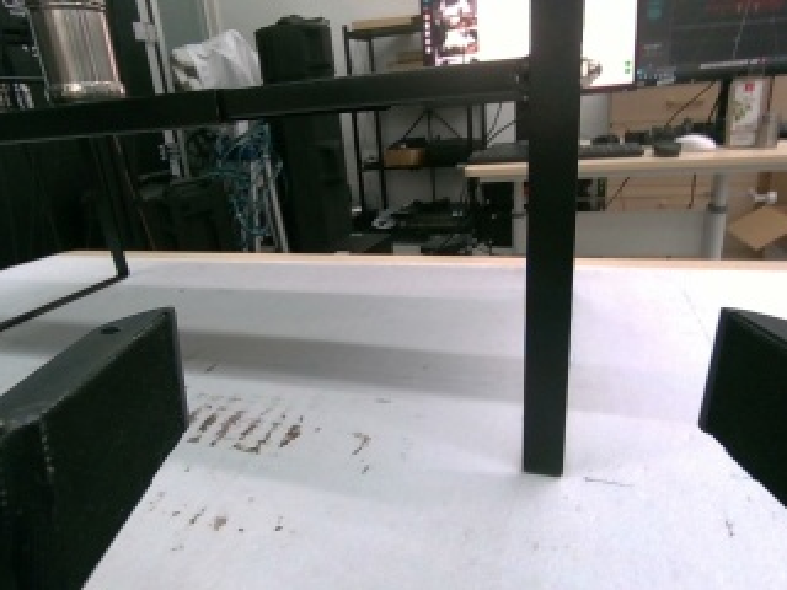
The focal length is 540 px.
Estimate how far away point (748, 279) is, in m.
0.377
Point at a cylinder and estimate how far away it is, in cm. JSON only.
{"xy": [92, 65], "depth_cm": 30.2}
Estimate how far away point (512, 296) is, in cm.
38.8
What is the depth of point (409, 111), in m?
3.283
